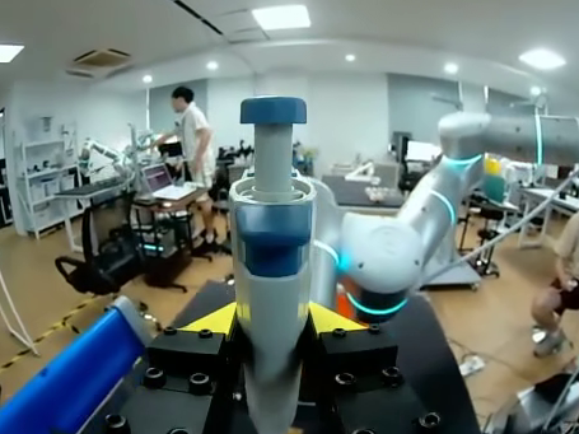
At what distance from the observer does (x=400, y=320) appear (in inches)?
25.09

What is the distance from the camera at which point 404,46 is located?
9.808ft

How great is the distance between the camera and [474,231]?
3287mm

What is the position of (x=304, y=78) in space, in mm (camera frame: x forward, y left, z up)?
(4811, -337, 2711)

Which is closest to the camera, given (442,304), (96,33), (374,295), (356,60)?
(374,295)

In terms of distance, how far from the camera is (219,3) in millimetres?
2031

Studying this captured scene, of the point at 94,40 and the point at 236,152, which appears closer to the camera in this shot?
the point at 94,40

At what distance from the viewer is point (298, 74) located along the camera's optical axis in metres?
4.797

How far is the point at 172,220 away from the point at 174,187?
0.522m

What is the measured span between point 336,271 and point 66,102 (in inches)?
210.99

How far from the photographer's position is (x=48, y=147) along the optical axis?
3.093 meters

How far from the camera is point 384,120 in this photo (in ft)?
16.061

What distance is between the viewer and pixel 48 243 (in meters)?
2.672

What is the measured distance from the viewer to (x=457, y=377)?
418 millimetres

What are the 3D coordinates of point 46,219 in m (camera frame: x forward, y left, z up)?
(2.976, 3.801, -0.103)

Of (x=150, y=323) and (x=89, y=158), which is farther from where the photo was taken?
(x=89, y=158)

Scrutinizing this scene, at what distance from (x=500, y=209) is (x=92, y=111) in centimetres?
638.1

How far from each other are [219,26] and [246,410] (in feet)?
11.750

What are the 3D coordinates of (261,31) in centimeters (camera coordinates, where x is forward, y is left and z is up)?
(294.4, 32.9, 244.6)

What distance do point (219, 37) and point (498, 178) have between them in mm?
3765

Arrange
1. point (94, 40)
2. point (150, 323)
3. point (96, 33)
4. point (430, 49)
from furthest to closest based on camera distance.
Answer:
point (430, 49) → point (94, 40) → point (96, 33) → point (150, 323)

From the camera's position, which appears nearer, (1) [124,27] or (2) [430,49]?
(1) [124,27]

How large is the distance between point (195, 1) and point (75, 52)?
6.451 ft
